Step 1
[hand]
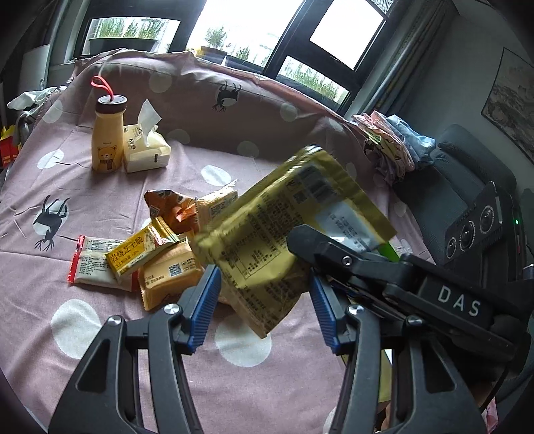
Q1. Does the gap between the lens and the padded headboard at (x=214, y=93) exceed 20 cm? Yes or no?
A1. yes

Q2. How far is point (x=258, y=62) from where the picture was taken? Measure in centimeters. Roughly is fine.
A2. roughly 101 cm

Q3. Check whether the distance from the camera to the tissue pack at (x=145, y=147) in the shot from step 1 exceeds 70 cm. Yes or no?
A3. no

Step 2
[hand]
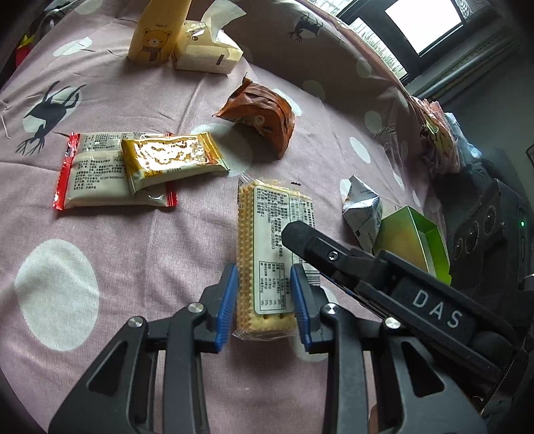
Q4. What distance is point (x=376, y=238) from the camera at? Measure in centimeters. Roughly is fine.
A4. roughly 25 cm

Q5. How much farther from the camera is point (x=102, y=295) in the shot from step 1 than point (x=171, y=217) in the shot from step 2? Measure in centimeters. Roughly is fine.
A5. 3 cm

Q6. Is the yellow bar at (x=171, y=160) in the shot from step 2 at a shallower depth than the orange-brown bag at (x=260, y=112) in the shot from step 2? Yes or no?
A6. yes

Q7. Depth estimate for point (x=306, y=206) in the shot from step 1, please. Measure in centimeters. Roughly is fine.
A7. roughly 14 cm

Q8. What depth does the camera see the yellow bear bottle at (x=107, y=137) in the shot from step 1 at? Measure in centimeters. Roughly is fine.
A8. roughly 25 cm

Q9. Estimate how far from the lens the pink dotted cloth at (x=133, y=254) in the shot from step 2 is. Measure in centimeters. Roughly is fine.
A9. roughly 11 cm

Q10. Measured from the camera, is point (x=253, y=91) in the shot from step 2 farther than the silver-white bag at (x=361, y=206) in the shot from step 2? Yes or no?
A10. no

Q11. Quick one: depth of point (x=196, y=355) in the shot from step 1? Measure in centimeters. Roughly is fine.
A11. roughly 17 cm

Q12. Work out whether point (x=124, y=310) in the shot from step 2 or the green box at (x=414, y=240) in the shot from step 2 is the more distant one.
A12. the green box at (x=414, y=240) in the shot from step 2

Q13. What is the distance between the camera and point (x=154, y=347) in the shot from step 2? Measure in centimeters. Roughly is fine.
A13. roughly 6 cm

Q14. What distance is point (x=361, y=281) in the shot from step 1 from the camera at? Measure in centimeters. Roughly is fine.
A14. roughly 9 cm

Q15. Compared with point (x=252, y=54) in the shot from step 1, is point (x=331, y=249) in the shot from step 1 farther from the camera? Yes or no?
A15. no

